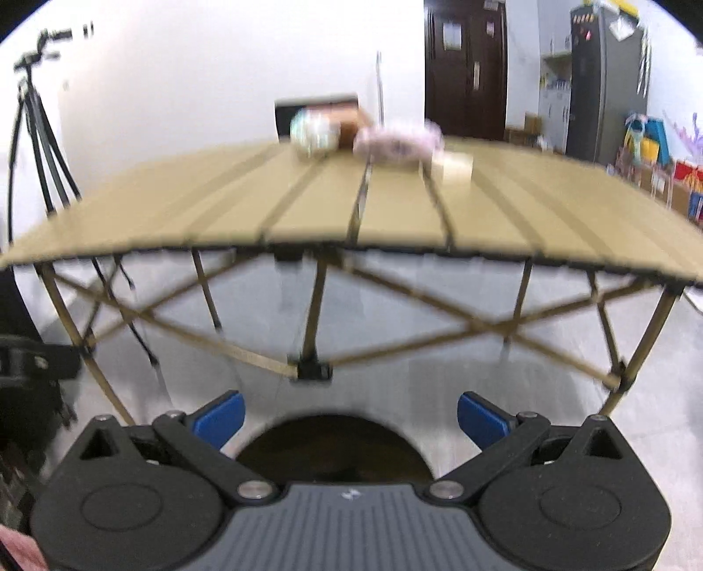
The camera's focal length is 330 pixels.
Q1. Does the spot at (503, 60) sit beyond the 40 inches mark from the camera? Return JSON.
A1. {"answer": true}

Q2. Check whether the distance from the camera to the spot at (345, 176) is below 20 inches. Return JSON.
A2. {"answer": true}

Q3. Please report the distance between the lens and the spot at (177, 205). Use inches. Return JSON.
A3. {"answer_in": 11}

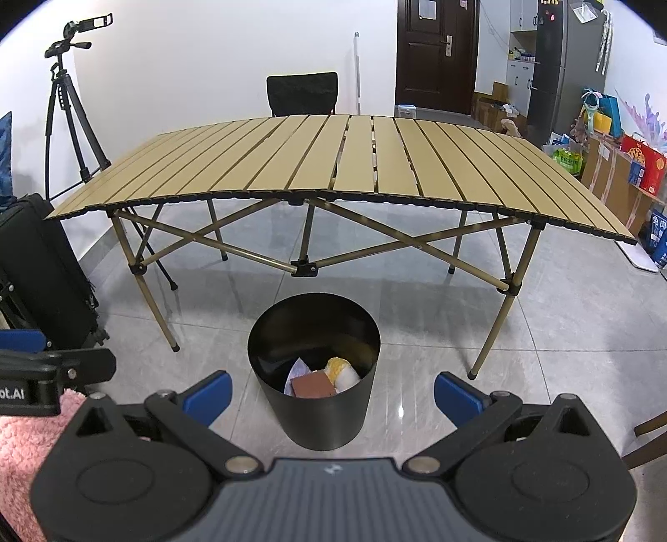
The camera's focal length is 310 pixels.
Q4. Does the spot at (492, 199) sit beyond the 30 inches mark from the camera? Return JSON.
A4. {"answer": false}

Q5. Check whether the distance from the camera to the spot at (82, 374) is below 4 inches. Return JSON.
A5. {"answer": false}

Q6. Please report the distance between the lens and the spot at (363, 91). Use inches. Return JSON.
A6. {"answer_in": 64}

